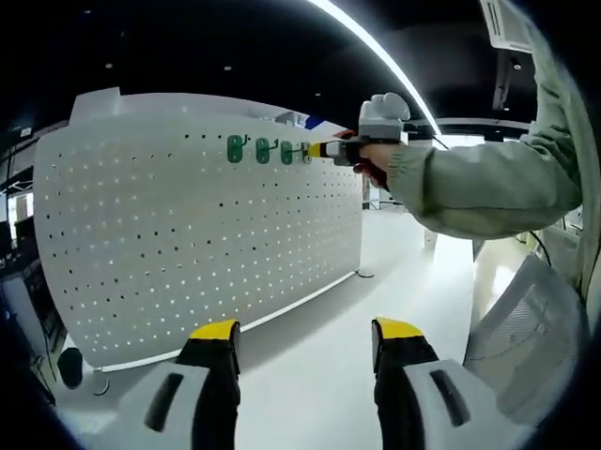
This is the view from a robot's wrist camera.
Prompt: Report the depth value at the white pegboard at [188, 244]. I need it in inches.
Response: Its depth is about 9.6 inches.

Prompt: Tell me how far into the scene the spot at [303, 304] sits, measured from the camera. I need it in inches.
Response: Close to 16.5 inches.

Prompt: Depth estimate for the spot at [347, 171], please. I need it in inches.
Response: Somewhere near 18.9 inches.

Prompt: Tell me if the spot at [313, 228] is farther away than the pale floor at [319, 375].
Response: yep

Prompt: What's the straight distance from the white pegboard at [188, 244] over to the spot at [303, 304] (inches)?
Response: Best guess: 11.0 inches.

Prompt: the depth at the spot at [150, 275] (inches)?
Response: I'd say 8.1 inches.

